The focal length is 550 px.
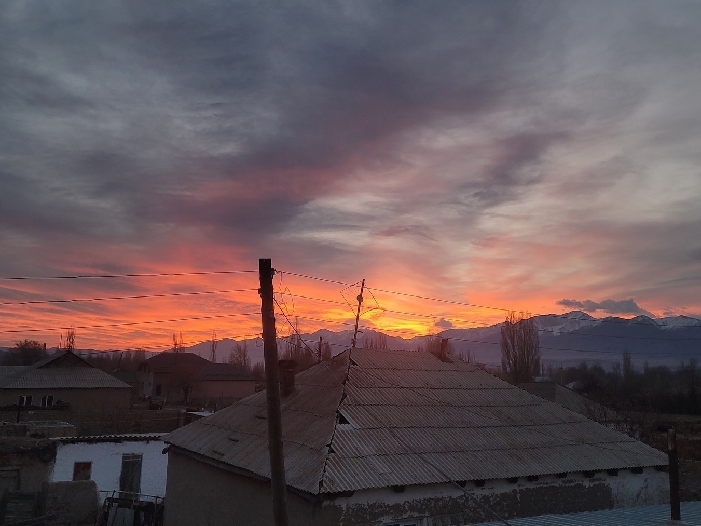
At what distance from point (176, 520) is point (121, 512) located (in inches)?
304

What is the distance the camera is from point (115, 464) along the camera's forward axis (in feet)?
103

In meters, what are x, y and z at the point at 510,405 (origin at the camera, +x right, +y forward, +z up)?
(5.87, 20.05, -5.25)

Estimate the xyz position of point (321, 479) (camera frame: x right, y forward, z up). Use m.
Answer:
(-0.64, 12.54, -4.94)

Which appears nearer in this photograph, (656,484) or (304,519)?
(304,519)

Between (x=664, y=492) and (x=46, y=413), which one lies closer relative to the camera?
(x=664, y=492)

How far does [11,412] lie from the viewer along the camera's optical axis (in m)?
45.3

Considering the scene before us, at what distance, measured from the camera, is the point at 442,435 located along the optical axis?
53.4ft

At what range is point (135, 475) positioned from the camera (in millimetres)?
32122

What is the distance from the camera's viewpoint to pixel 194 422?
2279 centimetres

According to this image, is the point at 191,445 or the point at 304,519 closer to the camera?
the point at 304,519

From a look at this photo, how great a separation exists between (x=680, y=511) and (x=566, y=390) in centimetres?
4819

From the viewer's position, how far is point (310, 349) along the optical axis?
57.8 feet

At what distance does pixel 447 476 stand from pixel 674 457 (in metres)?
5.26

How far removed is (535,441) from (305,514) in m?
8.18

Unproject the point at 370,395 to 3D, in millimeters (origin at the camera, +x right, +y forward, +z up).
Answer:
(637, 17515, -4251)

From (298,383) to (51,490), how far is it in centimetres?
1467

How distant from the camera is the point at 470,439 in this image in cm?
1654

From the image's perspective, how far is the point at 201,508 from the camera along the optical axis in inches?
731

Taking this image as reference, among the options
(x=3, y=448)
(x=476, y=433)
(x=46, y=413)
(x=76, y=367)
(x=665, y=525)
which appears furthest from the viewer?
(x=76, y=367)

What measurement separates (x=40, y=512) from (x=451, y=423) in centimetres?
2063

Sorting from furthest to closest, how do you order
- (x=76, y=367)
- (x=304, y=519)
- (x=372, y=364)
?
(x=76, y=367)
(x=372, y=364)
(x=304, y=519)

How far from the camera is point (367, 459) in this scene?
13.9 m
